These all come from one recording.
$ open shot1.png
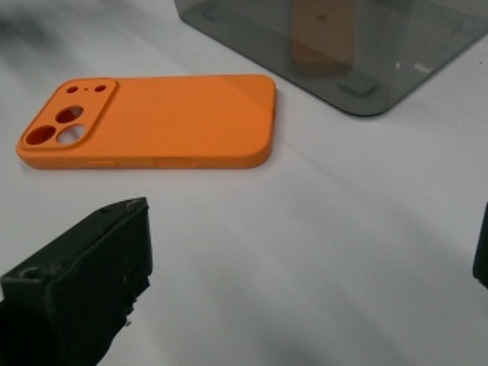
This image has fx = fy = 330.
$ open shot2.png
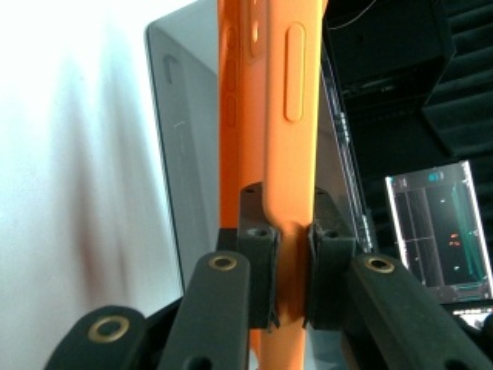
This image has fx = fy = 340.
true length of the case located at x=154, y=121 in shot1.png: 14.9 cm.
